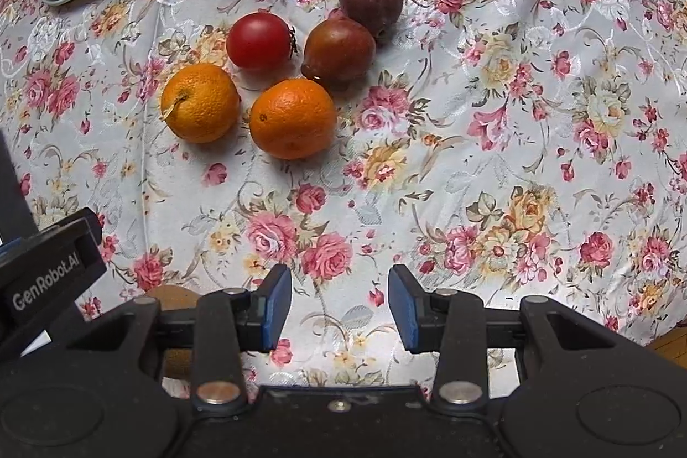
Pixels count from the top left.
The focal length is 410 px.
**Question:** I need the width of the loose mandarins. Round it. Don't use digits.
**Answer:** Four centimetres

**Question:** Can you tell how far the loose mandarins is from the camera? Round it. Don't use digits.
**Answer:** Nineteen centimetres

